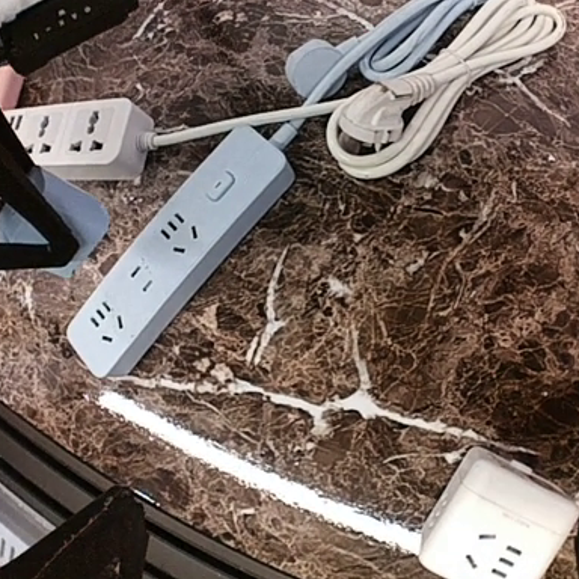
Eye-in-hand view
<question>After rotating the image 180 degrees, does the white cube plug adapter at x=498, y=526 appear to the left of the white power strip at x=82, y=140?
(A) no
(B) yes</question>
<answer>B</answer>
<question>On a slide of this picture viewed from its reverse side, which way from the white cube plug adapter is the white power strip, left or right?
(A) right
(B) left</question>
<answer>A</answer>
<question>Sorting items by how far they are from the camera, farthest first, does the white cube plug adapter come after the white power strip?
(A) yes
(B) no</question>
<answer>A</answer>
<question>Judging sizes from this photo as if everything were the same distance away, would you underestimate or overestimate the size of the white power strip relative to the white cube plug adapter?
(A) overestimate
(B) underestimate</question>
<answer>B</answer>
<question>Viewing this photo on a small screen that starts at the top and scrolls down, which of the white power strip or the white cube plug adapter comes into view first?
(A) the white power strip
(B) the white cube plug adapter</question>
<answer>A</answer>
